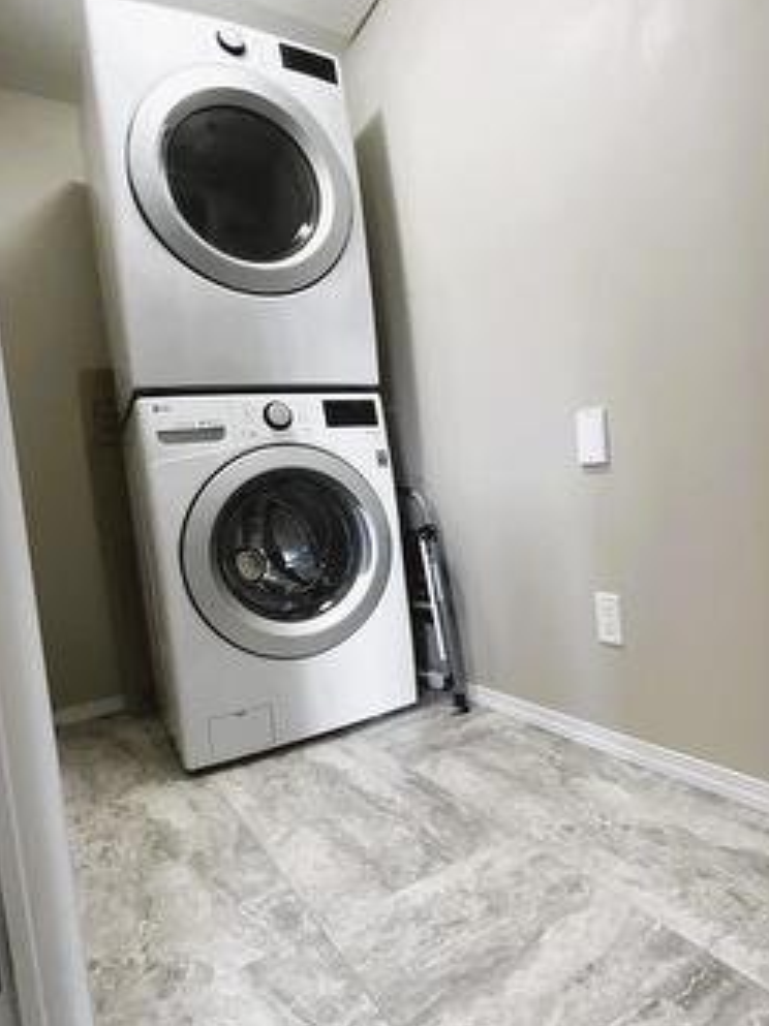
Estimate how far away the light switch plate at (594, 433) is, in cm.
114.3
